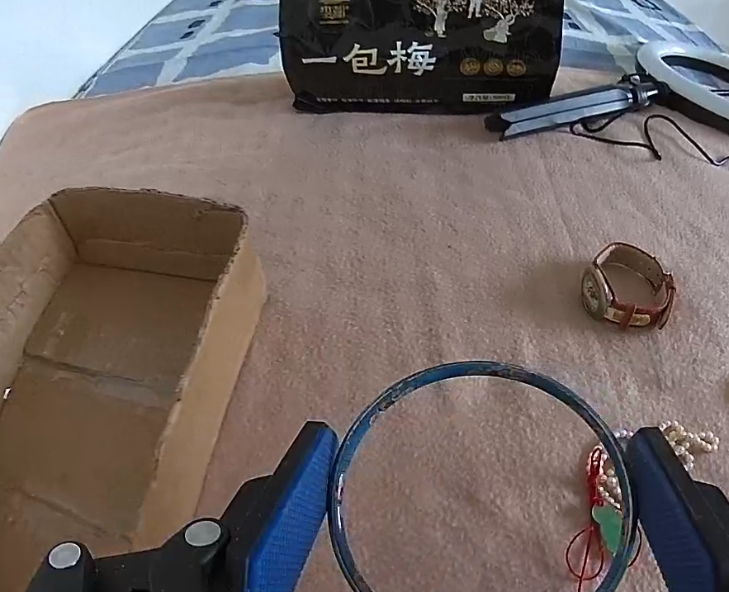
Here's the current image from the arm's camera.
### Say the depth of the spot at column 285, row 568. Reply in plain English.
I'd estimate 80 mm.

### How much depth separates the spot at column 650, row 509 from the spot at column 513, row 54? Reply in plain English.
The spot at column 513, row 54 is 295 mm farther back.

### At what distance from the camera does the spot at column 465, row 307 appear? Reply in plain English.
It's roughly 289 mm from the lens.

### Estimate depth: the spot at column 331, row 270. Reply in plain English.
Estimated at 316 mm.

### What's the distance to the spot at column 540, row 565 from the camera position? Reply in plain English.
Its depth is about 192 mm.

### Tell me the distance between the spot at column 359, row 48 and the spot at column 331, row 270. Reply in plain English.
Best guess: 202 mm.

### Tell me the distance from the camera to the spot at column 359, row 48. Reply in plain English.
Maybe 389 mm.

### Between the spot at column 285, row 568 and the spot at column 540, row 565, how far is it? Reply in plain English.
Roughly 160 mm.

